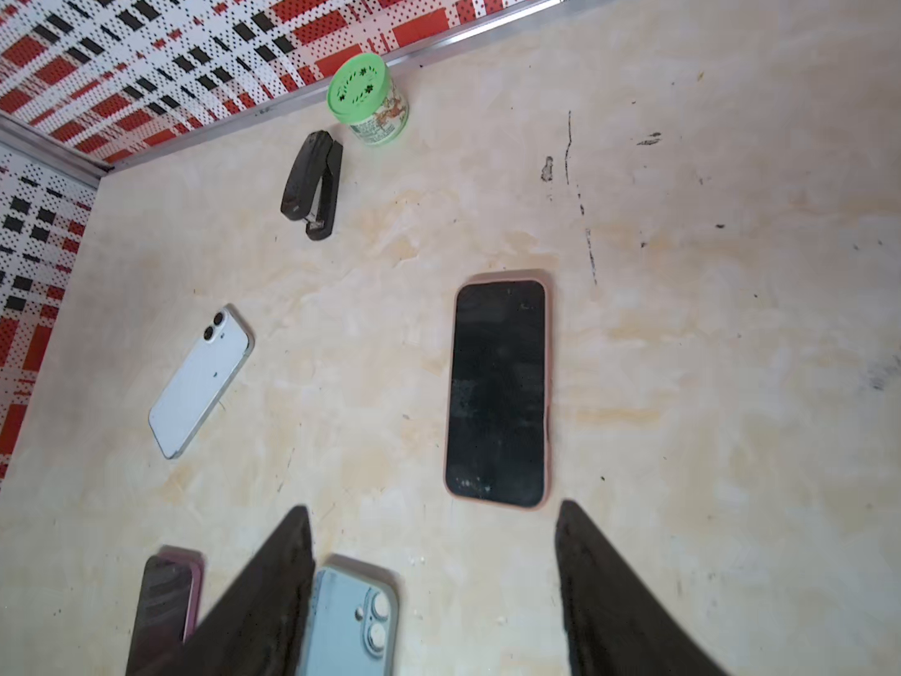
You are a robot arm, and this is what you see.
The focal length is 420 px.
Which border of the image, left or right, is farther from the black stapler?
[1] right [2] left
1

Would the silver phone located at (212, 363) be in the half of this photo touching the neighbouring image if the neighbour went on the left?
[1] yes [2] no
1

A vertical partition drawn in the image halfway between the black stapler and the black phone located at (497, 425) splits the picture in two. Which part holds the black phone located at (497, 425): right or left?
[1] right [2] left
1

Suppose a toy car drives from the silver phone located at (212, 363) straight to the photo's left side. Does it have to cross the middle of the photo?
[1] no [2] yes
1

